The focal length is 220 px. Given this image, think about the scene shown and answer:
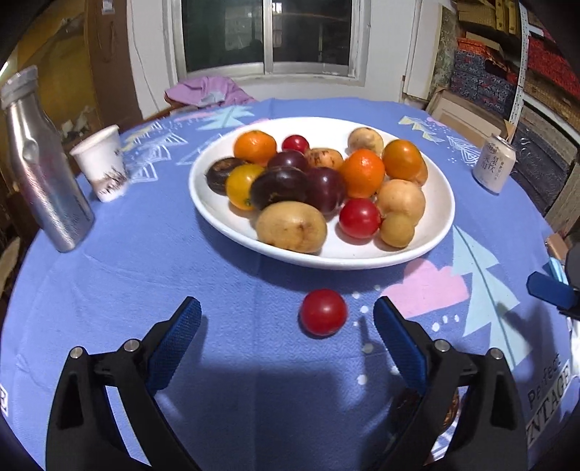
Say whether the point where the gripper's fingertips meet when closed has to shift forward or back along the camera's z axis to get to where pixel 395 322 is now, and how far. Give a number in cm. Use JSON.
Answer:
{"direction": "back", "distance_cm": 4.6}

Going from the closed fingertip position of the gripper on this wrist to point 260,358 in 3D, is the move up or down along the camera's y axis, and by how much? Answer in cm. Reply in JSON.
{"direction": "down", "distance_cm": 3.5}

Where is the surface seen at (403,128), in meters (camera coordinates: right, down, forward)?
(0.246, -0.232, 0.379)

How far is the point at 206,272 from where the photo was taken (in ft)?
0.506

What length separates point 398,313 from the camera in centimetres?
8.9

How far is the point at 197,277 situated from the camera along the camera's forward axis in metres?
0.151

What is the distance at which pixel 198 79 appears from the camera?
785mm

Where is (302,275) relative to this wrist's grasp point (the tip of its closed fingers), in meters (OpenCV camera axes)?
(0.011, -0.009, 0.023)

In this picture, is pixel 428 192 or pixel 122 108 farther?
pixel 122 108

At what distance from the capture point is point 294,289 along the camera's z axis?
0.146 meters

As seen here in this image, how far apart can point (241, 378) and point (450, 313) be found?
15.2 cm

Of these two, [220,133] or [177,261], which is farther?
[220,133]

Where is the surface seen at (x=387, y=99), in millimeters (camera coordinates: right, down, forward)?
(668, -923, 1150)

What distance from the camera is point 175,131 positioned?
35.1cm

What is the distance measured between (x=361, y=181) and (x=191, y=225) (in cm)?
15.1

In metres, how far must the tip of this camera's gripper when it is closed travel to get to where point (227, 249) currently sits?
0.065

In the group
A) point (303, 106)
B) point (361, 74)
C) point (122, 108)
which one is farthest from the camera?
point (361, 74)

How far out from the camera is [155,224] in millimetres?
189

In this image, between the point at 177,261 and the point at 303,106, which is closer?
the point at 177,261

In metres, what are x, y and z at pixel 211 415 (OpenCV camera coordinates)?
(-0.041, 0.098, 0.089)

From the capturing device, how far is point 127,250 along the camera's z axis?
16.7 cm

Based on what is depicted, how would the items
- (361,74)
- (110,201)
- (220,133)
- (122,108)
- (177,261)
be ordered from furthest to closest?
(361,74) → (122,108) → (220,133) → (110,201) → (177,261)

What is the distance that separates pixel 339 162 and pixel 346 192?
34mm

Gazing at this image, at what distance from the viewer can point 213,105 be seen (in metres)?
0.826

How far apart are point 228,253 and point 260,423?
0.121 metres

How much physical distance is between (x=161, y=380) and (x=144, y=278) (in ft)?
0.360

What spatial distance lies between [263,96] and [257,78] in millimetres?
129
